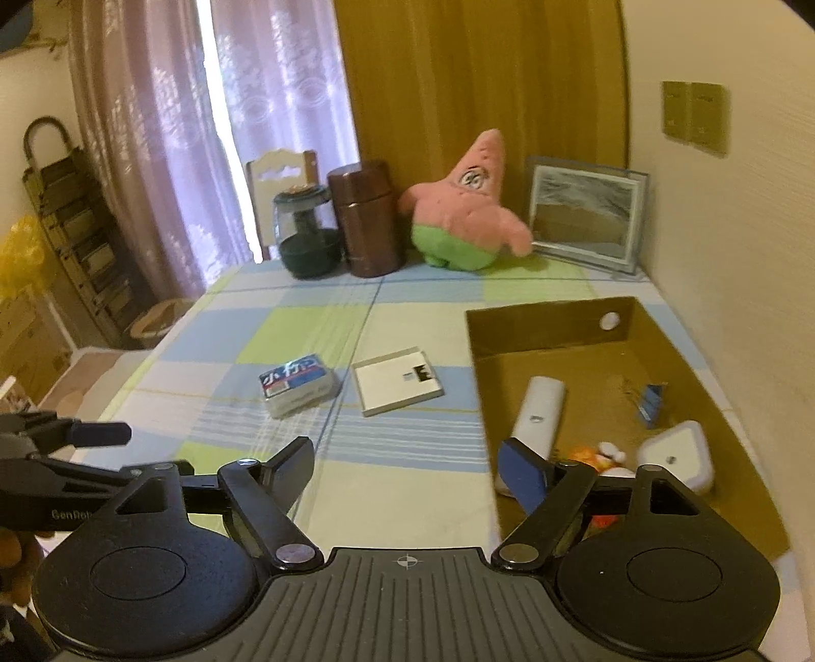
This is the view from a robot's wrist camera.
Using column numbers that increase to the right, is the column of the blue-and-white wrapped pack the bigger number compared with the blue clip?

No.

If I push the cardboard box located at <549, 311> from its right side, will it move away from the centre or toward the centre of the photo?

Toward the centre.

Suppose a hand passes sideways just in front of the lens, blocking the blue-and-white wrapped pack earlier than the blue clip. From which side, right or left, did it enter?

Left.

